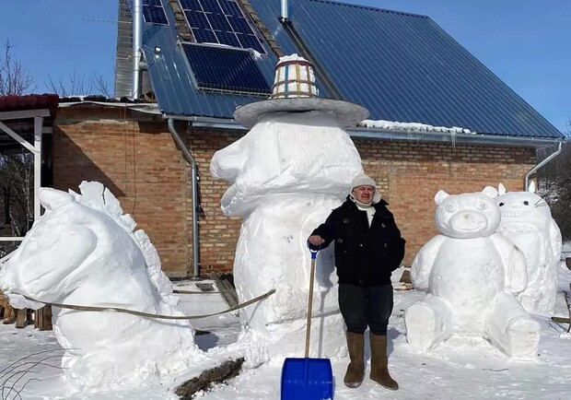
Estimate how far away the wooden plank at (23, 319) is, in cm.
591.0
